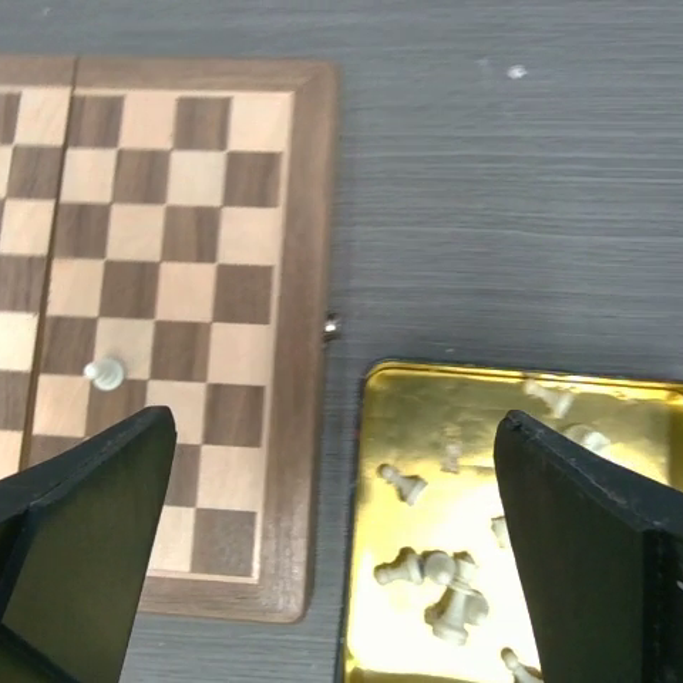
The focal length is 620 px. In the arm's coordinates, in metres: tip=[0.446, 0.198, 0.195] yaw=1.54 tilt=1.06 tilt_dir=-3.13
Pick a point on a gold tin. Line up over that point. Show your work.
Gold tin: pixel (673, 426)
Where the gripper would land: (359, 446)
Offset right in the picture ≈ 0.160 m
Offset up in the picture ≈ 0.010 m
Picture right, in the arm's axes = (cos(yaw), sin(yaw)) = (cos(1.54), sin(1.54)) = (0.031, 1.000)
Picture up, in the arm's axes = (-sin(yaw), cos(yaw)) = (-1.000, 0.031)
Move = offset right × picture right + offset up × picture up = 0.160 × (0.031, 1.000) + 0.010 × (-1.000, 0.031) = (-0.005, 0.160) m
Goal = tip + move = (0.446, 0.198) + (-0.005, 0.160) = (0.441, 0.358) m
Distance to move = √((-0.005)² + 0.160²) = 0.160 m
Lined up to begin with (within 0.02 m)? 0.160 ≥ 0.02, so no
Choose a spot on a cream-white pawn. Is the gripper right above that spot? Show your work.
Cream-white pawn: pixel (409, 484)
Where the gripper would land: (359, 446)
Offset right in the picture ≈ 0.026 m
Offset up in the picture ≈ -0.019 m
Picture right, in the arm's axes = (cos(yaw), sin(yaw)) = (cos(1.54), sin(1.54)) = (0.031, 1.000)
Picture up, in the arm's axes = (-sin(yaw), cos(yaw)) = (-1.000, 0.031)
Move = offset right × picture right + offset up × picture up = 0.026 × (0.031, 1.000) + (-0.019) × (-1.000, 0.031) = (0.020, 0.025) m
Goal = tip + move = (0.446, 0.198) + (0.020, 0.025) = (0.466, 0.223) m
Distance to move = √(0.020² + 0.025²) = 0.032 m
Lined up (within 0.02 m)? 0.032 ≥ 0.02, so no
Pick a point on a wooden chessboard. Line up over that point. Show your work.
Wooden chessboard: pixel (120, 241)
Where the gripper would land: (359, 446)
Offset right in the picture ≈ -0.123 m
Offset up in the picture ≈ 0.104 m
Picture right, in the arm's axes = (cos(yaw), sin(yaw)) = (cos(1.54), sin(1.54)) = (0.031, 1.000)
Picture up, in the arm's axes = (-sin(yaw), cos(yaw)) = (-1.000, 0.031)
Move = offset right × picture right + offset up × picture up = -0.123 × (0.031, 1.000) + 0.104 × (-1.000, 0.031) = (-0.108, -0.120) m
Goal = tip + move = (0.446, 0.198) + (-0.108, -0.120) = (0.338, 0.078) m
Distance to move = √((-0.108)² + (-0.120)²) = 0.161 m
Lined up to begin with (within 0.02 m)? 0.161 ≥ 0.02, so no
